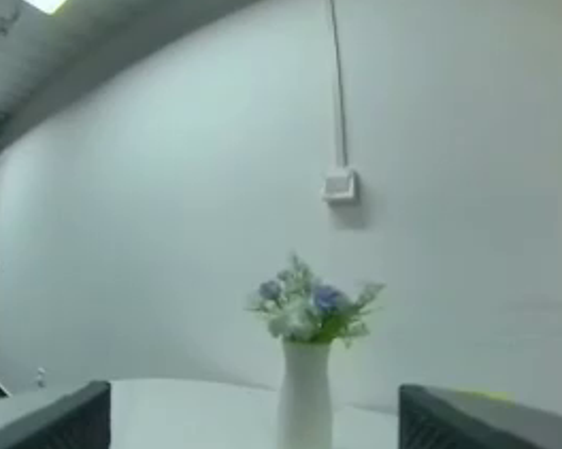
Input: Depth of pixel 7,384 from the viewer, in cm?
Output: Approximately 170.8 cm
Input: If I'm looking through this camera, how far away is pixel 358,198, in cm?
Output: Approximately 84.4 cm
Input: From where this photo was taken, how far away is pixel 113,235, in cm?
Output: Approximately 129.8 cm
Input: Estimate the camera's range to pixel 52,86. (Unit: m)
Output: Approximately 2.023 m
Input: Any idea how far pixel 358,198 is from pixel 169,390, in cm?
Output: Approximately 72.5 cm
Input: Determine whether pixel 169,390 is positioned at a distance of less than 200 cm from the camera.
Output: Yes
